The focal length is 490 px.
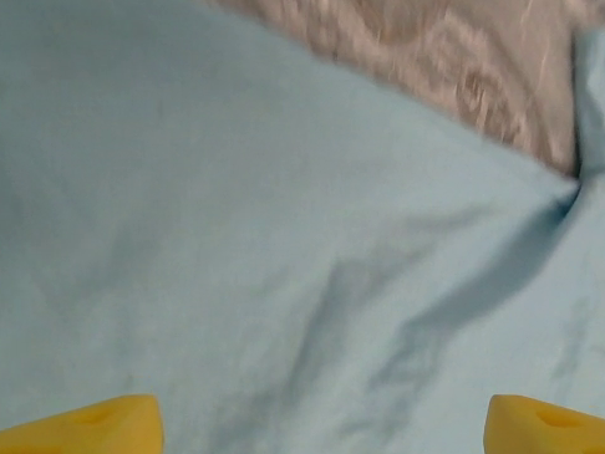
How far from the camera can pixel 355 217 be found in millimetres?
194

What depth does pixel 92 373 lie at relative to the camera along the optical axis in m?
0.137

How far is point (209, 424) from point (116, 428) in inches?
3.34

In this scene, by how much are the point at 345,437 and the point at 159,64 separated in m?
0.149

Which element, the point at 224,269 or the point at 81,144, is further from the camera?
the point at 224,269

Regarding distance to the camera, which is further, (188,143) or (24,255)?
(188,143)

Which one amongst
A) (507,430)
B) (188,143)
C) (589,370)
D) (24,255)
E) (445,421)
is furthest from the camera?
(589,370)

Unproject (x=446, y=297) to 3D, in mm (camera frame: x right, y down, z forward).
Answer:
(67, 33, 224)

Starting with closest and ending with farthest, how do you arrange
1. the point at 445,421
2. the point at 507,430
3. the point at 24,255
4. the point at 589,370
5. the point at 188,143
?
the point at 507,430 < the point at 24,255 < the point at 188,143 < the point at 445,421 < the point at 589,370

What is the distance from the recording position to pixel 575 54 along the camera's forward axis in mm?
306

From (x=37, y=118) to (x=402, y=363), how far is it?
0.161 meters

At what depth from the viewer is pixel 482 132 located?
0.245 meters

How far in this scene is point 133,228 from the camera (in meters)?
0.145

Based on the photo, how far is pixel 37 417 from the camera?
0.421 feet

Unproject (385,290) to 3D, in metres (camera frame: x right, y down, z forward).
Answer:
(0.034, 0.026, 0.202)

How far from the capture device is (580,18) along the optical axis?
0.312m

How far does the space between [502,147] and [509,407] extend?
7.85 inches

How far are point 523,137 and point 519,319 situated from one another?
0.100 meters

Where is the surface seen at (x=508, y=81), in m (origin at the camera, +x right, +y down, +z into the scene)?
(0.111, -0.078, 0.261)

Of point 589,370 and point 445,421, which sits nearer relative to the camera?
point 445,421

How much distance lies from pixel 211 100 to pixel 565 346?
9.92 inches

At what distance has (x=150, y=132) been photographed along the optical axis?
0.149 metres

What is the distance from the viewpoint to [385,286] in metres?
0.202
